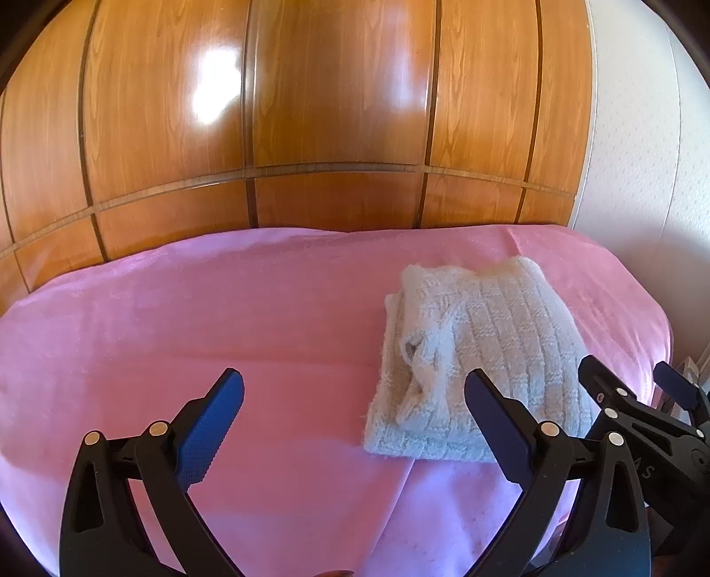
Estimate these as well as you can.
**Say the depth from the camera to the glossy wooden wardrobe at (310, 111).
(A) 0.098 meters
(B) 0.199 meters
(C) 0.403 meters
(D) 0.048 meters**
C

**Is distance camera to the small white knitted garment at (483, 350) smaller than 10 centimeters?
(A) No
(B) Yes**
A

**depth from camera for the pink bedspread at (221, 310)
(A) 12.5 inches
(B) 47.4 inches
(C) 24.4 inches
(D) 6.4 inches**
A

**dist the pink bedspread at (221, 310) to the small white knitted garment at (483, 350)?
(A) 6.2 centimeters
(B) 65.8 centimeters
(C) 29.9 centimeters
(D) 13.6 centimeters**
C

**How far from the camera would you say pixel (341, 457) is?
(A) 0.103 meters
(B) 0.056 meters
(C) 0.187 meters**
C

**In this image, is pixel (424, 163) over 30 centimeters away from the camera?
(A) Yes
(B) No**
A

